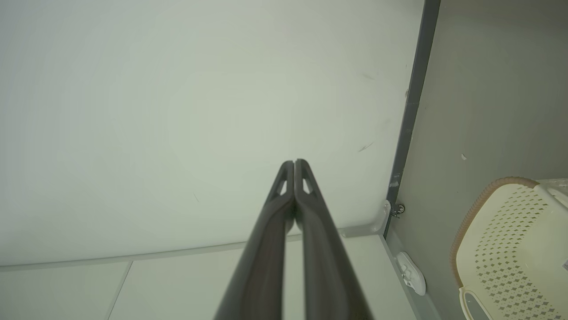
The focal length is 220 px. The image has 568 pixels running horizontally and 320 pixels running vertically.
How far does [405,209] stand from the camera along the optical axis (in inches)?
31.36

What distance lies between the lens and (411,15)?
22.95 inches

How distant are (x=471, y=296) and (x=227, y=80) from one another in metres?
0.726

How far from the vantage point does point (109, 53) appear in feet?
1.703

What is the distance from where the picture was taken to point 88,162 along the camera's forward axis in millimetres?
680

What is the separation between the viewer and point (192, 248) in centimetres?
100.8

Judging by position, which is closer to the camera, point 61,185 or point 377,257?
point 61,185

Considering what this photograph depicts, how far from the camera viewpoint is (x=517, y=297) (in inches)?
14.71

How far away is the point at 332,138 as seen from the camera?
0.772 metres

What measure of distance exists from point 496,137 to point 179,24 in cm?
72.9

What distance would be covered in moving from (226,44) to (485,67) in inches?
22.55

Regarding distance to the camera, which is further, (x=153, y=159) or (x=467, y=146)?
(x=153, y=159)

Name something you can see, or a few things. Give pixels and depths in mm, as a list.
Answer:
- basket (515, 249): 409 mm

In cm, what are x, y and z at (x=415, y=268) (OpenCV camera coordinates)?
(47.8, 39.2, 79.1)

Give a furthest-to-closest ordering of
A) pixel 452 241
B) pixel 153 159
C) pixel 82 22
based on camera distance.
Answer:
pixel 153 159
pixel 452 241
pixel 82 22

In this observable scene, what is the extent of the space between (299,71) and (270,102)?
0.409 ft

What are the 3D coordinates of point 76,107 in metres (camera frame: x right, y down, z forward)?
(-0.554, -0.140, 0.574)

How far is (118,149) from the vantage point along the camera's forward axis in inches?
26.45
